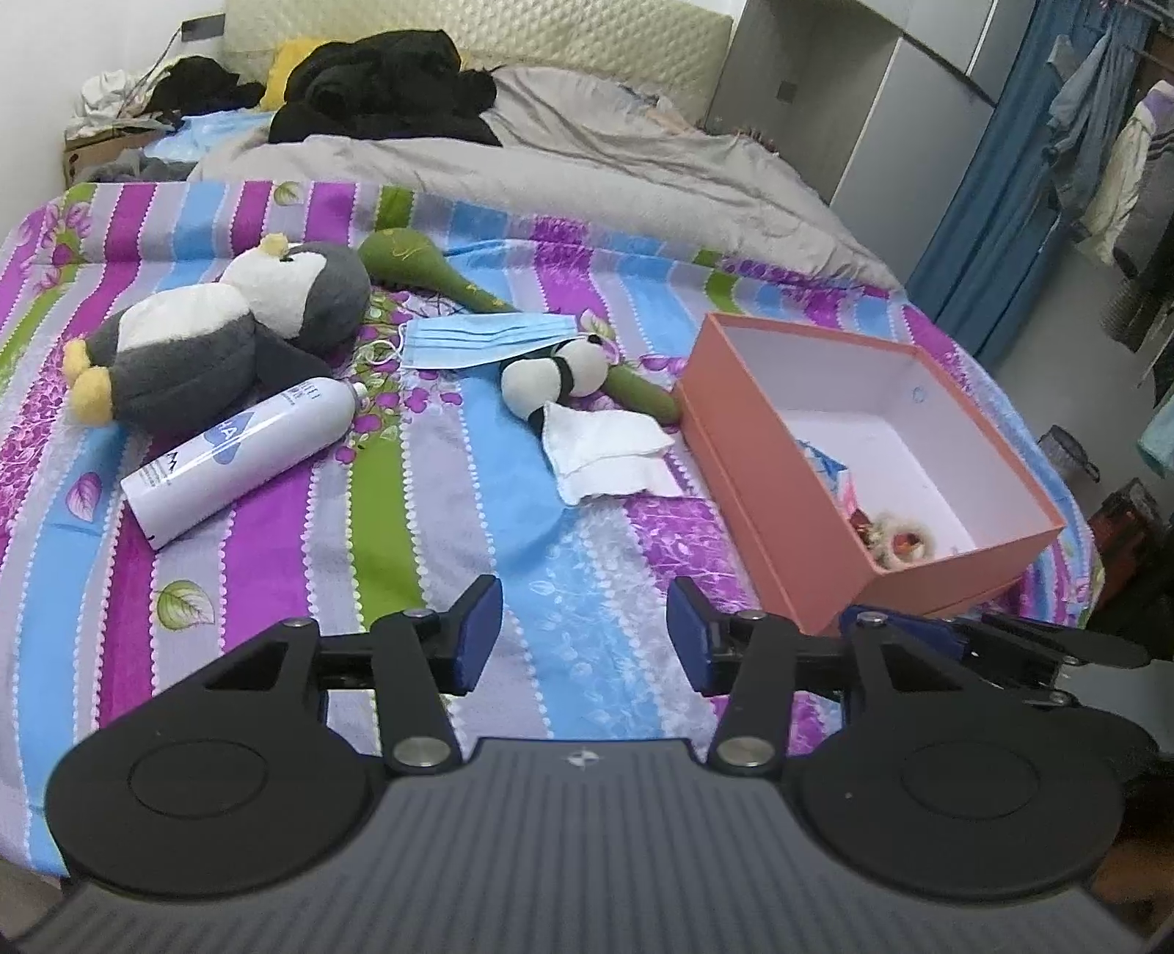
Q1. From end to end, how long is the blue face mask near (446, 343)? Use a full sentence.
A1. A ruler laid along the blue face mask near (446, 343) would read about 183mm.

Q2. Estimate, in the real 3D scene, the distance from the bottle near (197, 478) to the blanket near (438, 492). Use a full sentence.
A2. As the crow flies, the bottle near (197, 478) to the blanket near (438, 492) is 198mm.

